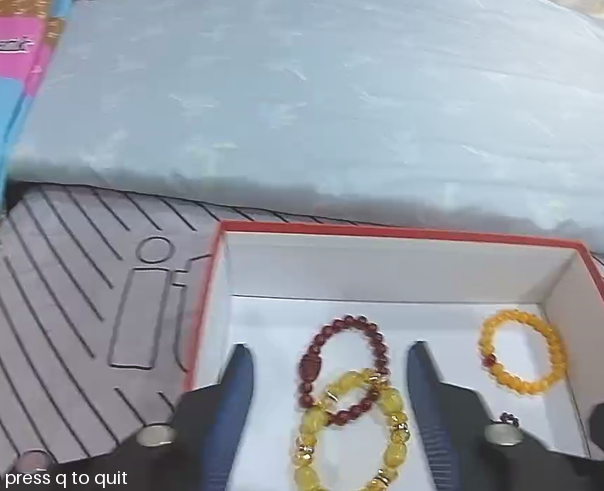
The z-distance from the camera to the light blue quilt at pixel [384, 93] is 402 mm.
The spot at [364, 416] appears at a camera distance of 220 mm.
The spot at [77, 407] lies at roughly 209 mm from the camera.
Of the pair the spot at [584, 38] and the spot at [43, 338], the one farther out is the spot at [584, 38].
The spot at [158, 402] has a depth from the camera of 219 mm.
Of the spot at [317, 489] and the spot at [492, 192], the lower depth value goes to the spot at [317, 489].
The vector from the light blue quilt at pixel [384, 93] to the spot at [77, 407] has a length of 372 mm.
